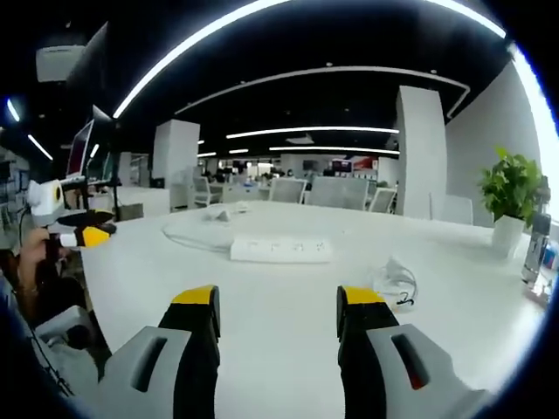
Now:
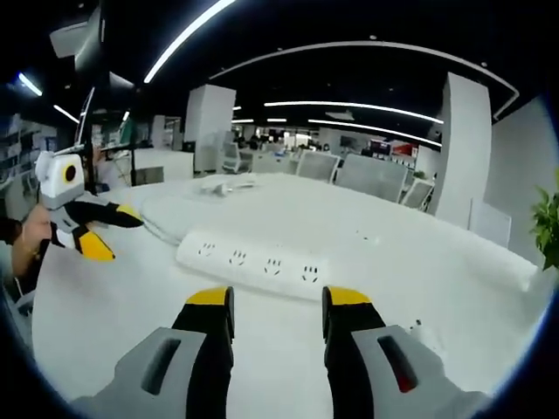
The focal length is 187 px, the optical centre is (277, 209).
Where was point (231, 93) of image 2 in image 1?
[195, 128]
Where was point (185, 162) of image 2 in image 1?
[162, 198]
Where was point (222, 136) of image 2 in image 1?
[190, 171]
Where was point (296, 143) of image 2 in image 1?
[259, 172]
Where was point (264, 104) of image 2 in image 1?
[226, 136]
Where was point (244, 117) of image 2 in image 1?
[208, 151]
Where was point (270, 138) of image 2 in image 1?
[233, 170]
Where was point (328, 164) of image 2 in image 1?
[296, 188]
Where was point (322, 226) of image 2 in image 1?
[312, 231]
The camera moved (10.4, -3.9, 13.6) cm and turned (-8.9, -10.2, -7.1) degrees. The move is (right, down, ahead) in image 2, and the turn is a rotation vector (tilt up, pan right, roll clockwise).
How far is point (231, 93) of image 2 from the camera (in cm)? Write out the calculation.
Match in image 1: (195, 128)
Lens distortion: too large to triangulate
Depth by eye ≈ 430.2 cm
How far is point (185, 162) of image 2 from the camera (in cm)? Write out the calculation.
Match in image 1: (162, 198)
Lens distortion: too large to triangulate
Depth by eye ≈ 197.9 cm
